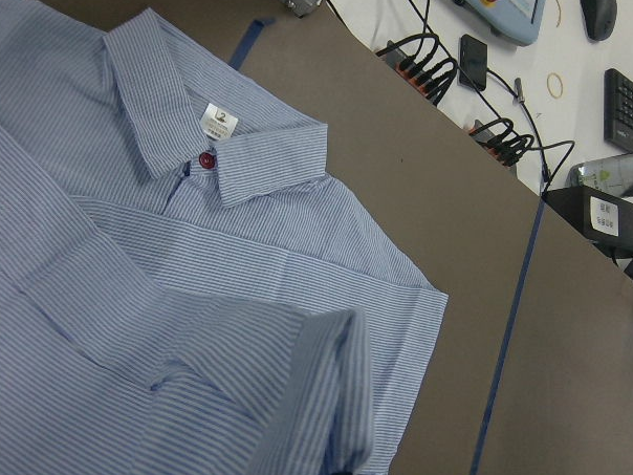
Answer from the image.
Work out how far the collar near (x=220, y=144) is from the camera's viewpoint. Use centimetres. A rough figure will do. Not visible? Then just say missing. 37
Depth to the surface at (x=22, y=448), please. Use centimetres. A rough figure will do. 29
